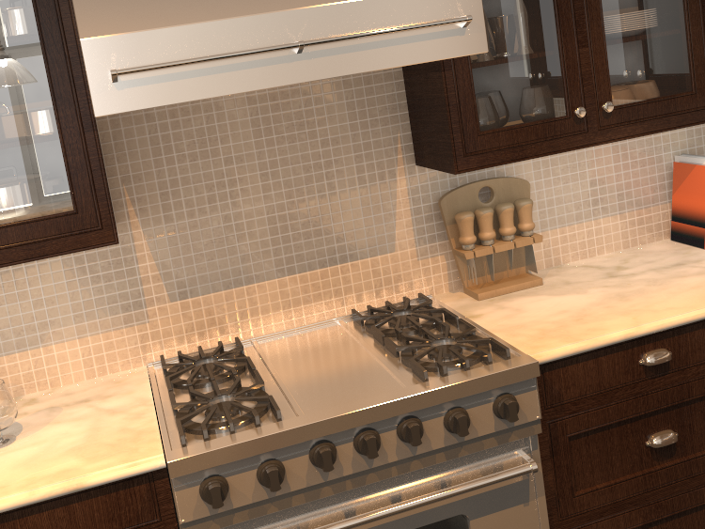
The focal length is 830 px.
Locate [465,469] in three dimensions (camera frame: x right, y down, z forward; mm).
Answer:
(279, 502, 2139)

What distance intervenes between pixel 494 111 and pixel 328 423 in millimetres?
993

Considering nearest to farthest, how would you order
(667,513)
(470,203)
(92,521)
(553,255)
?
(92,521)
(667,513)
(470,203)
(553,255)

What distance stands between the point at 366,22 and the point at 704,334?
126 cm

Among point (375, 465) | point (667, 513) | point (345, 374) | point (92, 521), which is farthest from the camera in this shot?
point (667, 513)

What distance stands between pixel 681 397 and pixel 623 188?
2.66 feet

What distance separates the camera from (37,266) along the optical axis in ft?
7.62

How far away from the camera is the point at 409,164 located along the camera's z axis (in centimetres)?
260

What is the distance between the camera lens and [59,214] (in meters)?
2.03

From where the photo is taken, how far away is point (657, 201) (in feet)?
9.51

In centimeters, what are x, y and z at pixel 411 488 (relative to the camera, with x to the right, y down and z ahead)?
(14, 54, 210)

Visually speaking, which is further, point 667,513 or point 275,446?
point 667,513

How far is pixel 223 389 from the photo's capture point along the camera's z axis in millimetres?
2177

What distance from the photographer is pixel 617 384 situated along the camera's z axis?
225cm

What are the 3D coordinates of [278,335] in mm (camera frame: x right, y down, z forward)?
(-224, 214, 2551)

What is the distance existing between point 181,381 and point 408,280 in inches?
31.5

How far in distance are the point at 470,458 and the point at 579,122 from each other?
3.28 ft

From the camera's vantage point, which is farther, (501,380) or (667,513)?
(667,513)

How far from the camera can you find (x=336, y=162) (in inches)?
99.3

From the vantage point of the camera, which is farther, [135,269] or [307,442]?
[135,269]

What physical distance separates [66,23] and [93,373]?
40.3 inches

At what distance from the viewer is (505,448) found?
2160 millimetres

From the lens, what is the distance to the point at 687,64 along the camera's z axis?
2.49 metres
